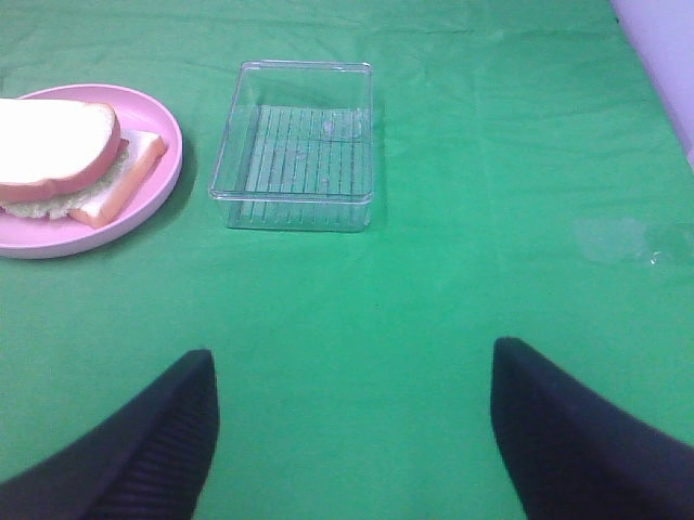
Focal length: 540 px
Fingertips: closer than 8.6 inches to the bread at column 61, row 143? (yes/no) no
